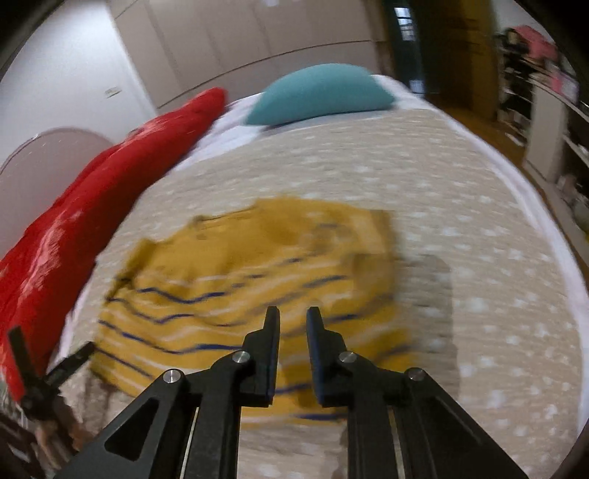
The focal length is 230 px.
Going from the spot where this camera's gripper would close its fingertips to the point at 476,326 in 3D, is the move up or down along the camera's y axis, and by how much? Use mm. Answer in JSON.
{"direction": "down", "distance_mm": 27}

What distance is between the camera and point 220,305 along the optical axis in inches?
8.43

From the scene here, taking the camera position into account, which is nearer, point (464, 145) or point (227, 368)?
point (227, 368)

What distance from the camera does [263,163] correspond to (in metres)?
0.41

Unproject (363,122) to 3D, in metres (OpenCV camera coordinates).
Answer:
(0.161, -0.292, 0.427)

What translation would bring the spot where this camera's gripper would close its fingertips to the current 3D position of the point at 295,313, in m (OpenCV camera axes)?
(0.003, 0.012, 0.051)

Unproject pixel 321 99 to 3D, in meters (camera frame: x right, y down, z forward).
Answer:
(0.078, -0.394, 0.480)

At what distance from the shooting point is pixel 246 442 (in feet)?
0.46

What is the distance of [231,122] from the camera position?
0.77 metres

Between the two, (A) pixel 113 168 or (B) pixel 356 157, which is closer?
(B) pixel 356 157

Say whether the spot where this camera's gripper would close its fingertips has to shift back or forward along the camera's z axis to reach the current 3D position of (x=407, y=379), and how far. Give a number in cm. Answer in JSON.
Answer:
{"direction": "back", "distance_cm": 6.5}

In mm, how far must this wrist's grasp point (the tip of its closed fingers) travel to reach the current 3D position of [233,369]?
61

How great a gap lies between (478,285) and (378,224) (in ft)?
0.40

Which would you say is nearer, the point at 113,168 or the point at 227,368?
the point at 227,368

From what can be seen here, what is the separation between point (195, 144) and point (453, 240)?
2.835 ft

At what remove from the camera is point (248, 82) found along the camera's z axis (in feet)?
4.91

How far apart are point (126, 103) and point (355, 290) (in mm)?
2295

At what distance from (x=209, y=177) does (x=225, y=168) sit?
0.133 ft

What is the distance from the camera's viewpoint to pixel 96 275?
14.75 inches

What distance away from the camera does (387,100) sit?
1.460 feet

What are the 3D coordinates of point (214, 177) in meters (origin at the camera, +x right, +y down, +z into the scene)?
(-0.161, -0.162, 0.441)

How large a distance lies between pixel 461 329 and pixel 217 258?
261 millimetres

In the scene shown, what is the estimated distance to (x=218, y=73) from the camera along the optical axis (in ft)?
4.63

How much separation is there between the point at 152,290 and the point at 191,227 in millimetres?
131

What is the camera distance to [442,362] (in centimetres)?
13.9

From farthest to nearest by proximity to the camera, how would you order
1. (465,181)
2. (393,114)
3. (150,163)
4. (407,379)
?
(150,163), (393,114), (465,181), (407,379)

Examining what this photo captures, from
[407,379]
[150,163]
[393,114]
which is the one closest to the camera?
[407,379]
